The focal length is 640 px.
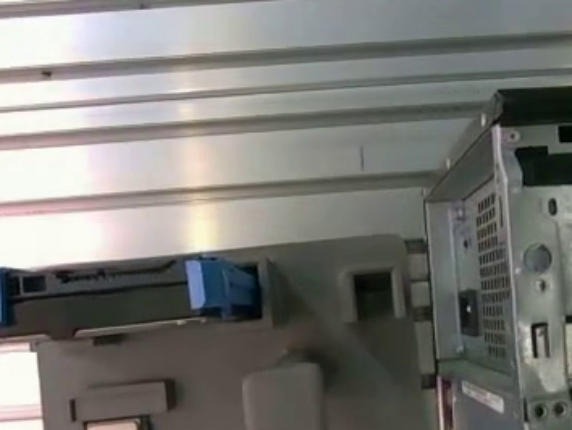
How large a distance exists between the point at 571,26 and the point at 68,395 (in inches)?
14.58

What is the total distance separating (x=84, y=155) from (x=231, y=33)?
115 millimetres

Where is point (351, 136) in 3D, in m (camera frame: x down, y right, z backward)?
(-0.046, 0.040, -0.389)

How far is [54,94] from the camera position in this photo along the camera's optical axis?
1.333ft

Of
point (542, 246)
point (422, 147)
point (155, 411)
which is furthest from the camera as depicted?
point (422, 147)

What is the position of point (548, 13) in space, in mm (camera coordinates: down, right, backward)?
(-123, 161, -392)

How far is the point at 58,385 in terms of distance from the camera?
370 millimetres

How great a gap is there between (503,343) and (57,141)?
284 mm

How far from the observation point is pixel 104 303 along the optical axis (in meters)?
0.227

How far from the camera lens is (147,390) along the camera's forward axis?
0.357m

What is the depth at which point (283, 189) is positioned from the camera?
15.27 inches

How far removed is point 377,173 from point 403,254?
0.051m

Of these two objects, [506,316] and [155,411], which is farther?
[155,411]

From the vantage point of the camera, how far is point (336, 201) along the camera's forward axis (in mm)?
384

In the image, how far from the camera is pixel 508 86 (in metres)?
0.388

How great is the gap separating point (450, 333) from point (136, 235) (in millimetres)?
192

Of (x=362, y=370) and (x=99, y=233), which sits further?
(x=99, y=233)

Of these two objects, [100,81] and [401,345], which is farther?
[100,81]

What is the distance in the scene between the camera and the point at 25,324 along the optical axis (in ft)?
0.745

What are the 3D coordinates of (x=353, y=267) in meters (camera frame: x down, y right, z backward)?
(0.028, 0.035, -0.334)

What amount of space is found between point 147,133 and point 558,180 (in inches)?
10.21

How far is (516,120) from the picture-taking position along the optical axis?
0.211 m

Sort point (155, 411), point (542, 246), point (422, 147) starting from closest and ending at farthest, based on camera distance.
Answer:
1. point (542, 246)
2. point (155, 411)
3. point (422, 147)
